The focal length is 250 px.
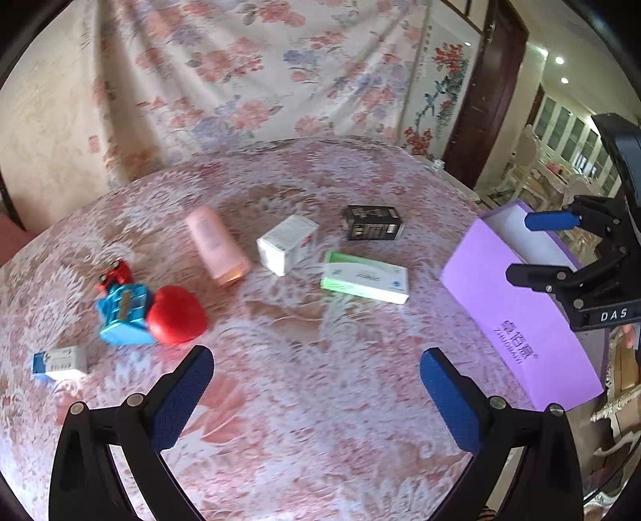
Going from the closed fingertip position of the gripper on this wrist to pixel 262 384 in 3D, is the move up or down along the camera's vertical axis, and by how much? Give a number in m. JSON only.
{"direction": "down", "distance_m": 0.068}

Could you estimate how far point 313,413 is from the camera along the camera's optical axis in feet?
0.675

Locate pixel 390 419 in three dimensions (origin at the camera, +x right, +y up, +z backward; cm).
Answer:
(7.2, -13.8, -20.7)

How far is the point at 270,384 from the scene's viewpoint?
21.9 centimetres

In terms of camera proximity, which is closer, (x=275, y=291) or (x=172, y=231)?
(x=275, y=291)

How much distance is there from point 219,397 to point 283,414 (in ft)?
0.209

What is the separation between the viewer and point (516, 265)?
0.132 meters

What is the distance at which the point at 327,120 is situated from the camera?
79.6cm

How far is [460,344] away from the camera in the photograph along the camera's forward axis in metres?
0.266

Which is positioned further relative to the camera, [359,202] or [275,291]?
[359,202]

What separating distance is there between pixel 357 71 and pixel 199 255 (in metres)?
0.873

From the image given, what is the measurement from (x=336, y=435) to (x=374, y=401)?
51 mm

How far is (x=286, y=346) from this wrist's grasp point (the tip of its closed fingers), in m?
0.124

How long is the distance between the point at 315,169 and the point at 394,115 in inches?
29.90

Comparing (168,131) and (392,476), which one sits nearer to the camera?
(392,476)

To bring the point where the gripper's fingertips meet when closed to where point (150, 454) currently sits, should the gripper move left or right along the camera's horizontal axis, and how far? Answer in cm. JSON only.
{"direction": "left", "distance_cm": 4.3}

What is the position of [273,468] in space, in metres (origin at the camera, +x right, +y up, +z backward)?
(-0.039, -0.168, -0.169)

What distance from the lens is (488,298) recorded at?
0.255m

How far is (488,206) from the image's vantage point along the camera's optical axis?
2044mm

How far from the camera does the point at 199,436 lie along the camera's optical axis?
178 millimetres

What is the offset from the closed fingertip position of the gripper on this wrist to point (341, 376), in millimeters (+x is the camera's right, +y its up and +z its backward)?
(25, -63, -101)

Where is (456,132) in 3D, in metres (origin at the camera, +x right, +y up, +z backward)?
(0.966, 1.011, -1.291)

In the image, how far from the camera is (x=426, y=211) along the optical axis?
439 millimetres

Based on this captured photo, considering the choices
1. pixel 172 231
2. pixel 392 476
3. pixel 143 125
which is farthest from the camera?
pixel 143 125

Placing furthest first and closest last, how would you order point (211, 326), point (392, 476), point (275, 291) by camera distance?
point (275, 291)
point (211, 326)
point (392, 476)

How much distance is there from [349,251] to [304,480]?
0.929 feet

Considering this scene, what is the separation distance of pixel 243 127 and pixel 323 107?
0.993 ft
